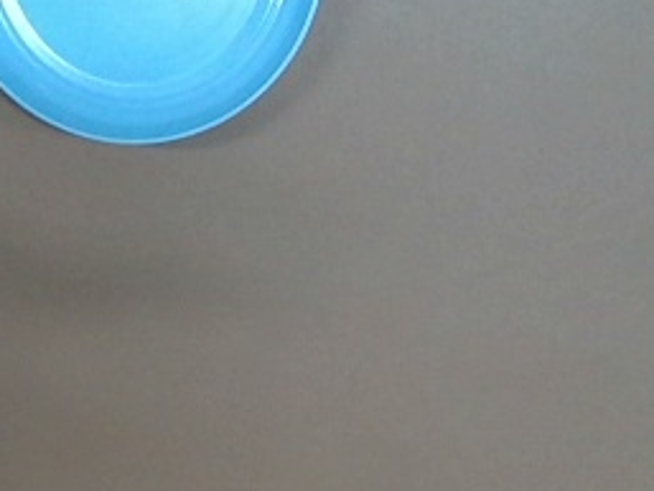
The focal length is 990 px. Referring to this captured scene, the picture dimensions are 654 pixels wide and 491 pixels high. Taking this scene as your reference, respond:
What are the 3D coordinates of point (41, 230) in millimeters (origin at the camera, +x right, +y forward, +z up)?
(-164, 552, 9)

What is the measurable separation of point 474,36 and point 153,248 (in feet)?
0.687

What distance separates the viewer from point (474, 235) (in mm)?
576

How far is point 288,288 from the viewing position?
57.4 centimetres

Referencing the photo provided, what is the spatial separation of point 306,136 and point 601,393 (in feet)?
0.763

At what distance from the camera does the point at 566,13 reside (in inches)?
21.69

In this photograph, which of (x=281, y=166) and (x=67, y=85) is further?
(x=281, y=166)

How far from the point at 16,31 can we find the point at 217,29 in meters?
0.108

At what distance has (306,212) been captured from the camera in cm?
56.4

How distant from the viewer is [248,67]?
52.5cm

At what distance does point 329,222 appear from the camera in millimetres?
566

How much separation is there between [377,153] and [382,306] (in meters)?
0.089

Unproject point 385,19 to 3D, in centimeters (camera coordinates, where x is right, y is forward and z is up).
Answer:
(3.0, 54.2, 12.1)

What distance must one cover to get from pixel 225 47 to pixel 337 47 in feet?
0.199

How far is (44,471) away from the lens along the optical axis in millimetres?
590

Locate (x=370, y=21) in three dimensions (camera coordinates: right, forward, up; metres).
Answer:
(0.022, 0.541, 0.120)

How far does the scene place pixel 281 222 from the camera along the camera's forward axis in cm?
56.3

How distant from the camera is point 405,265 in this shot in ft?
1.893

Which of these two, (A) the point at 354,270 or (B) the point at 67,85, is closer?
(B) the point at 67,85
